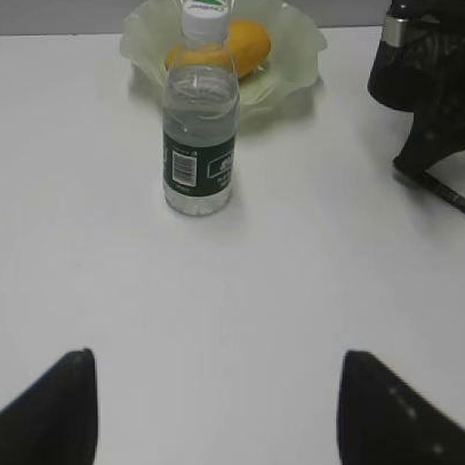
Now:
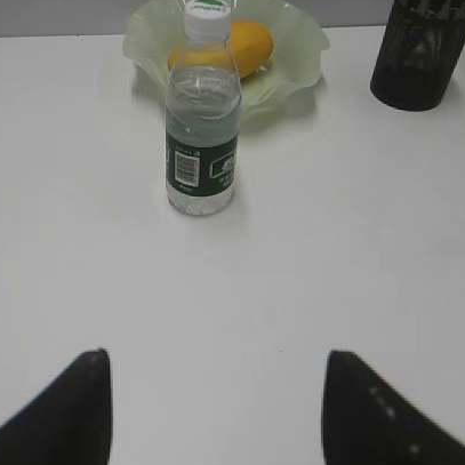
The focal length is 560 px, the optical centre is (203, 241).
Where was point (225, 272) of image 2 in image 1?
[222, 273]
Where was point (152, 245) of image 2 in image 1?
[149, 245]
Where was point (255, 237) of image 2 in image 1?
[252, 237]
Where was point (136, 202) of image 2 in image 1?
[133, 202]
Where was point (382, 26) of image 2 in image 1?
[379, 27]
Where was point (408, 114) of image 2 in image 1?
[405, 115]
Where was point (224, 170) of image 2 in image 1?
[222, 170]
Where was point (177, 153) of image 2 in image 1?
[174, 153]
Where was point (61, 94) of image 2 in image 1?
[57, 93]
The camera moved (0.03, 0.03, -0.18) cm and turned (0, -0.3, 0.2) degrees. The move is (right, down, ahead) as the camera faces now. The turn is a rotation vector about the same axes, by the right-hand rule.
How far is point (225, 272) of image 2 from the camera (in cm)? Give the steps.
Same point in image 1: (222, 273)
Lens distortion: small
Corrected for the turn = (222, 273) rotated by (0, 0.3, -0.2) degrees = (225, 273)
Disparity in y = 273 − 272 = 1 px, too small to triangulate
Depth by eye ≈ 42.8 cm
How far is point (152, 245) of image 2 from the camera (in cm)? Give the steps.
Same point in image 1: (149, 245)
Lens distortion: small
Corrected for the turn = (149, 245) rotated by (0, 0.3, -0.2) degrees = (152, 245)
Disparity in x = 152 − 152 = 0 px, too small to triangulate
Depth by eye ≈ 44.6 cm
